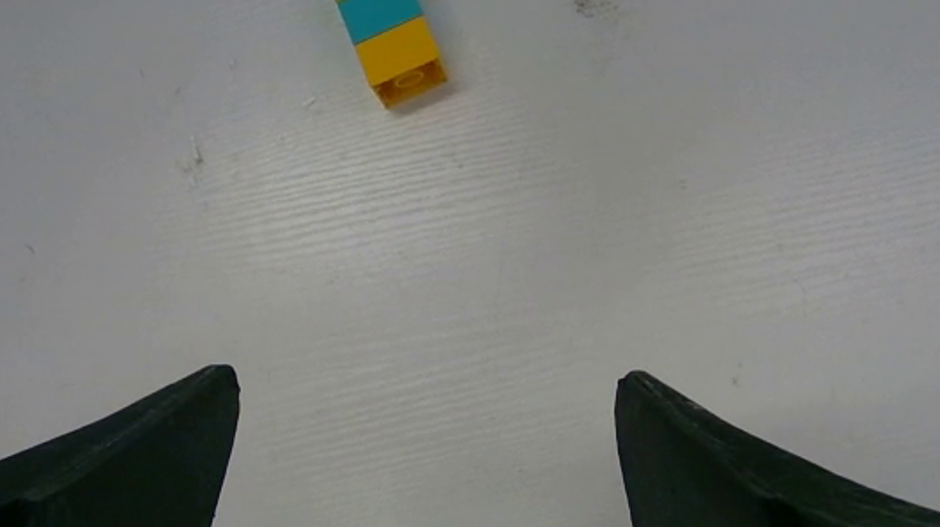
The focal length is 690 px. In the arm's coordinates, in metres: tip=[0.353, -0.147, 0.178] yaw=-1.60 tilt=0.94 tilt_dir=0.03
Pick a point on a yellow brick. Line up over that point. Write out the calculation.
Yellow brick: pixel (400, 59)
Going straight down, the gripper lands at: (463, 362)
Error right in the picture ~ -0.025 m
Error up in the picture ~ 0.123 m
Picture right, in the arm's axes = (cos(yaw), sin(yaw)) = (cos(-1.60), sin(-1.60)) = (-0.029, -1.000)
Picture up, in the arm's axes = (-sin(yaw), cos(yaw)) = (1.000, -0.029)
Move = error right * picture right + error up * picture up = -0.025 * (-0.029, -1.000) + 0.123 * (1.000, -0.029) = (0.124, 0.021) m
Goal = tip + move = (0.353, -0.147) + (0.124, 0.021) = (0.477, -0.126) m
Length of the move = sqrt(0.124**2 + 0.021**2) = 0.126 m
Already lined up (within 0.02 m)? 0.126 >= 0.02, so no
